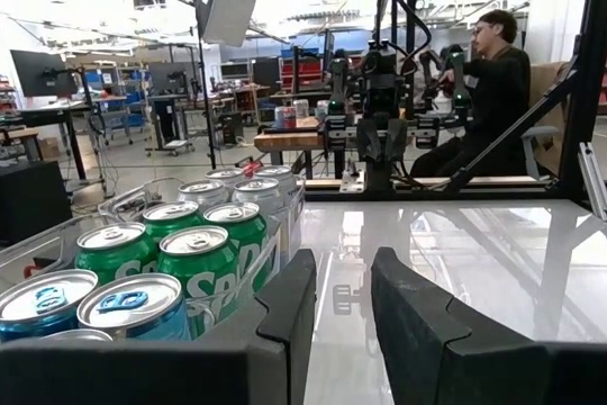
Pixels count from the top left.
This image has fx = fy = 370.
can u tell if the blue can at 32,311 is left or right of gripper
left
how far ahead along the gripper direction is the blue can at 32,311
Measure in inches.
2.5 inches
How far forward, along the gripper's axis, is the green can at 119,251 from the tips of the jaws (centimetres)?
16.9 centimetres
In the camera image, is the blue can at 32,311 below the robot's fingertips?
yes
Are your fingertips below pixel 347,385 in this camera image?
no
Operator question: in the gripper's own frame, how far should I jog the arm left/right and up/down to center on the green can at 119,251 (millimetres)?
left: 169 millimetres, then down: 81 millimetres
